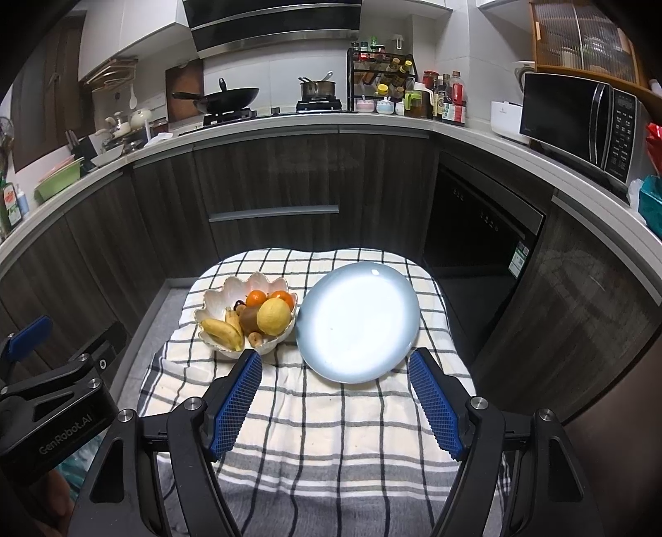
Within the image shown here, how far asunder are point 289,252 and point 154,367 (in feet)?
1.482

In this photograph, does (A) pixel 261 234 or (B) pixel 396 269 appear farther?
(A) pixel 261 234

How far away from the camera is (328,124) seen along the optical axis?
2.655 feet

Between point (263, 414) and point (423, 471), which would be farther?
point (263, 414)

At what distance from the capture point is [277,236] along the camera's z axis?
1.117 m

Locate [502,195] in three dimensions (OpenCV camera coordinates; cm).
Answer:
(43.3, -23.1, 52.8)

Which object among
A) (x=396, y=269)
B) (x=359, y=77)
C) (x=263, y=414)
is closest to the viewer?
(x=263, y=414)

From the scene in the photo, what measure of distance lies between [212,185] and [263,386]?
2.947 ft

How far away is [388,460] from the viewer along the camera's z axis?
284 mm

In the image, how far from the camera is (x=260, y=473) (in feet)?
0.873

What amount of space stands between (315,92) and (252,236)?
0.739 m

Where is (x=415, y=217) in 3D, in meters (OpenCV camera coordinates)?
(0.359, -0.303, 1.078)

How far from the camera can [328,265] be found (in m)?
0.632

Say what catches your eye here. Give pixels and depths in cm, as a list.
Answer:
- bowl [215, 299]: 47.3 cm
- plate [360, 322]: 48.5 cm

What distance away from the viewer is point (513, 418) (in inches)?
2.49

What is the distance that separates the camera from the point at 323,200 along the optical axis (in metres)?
1.017

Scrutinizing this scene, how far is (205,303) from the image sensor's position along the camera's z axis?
447 mm

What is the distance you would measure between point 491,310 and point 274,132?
0.954 meters
